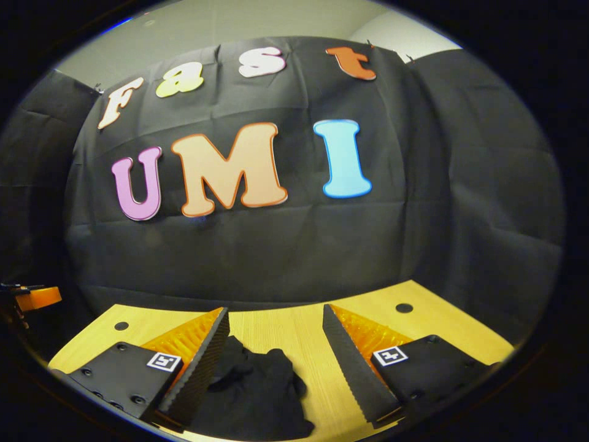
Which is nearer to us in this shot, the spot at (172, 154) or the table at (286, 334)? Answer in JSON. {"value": "table at (286, 334)"}
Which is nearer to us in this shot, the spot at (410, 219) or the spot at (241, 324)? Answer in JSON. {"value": "spot at (241, 324)"}
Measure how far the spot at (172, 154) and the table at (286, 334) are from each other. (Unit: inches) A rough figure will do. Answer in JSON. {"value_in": 30}
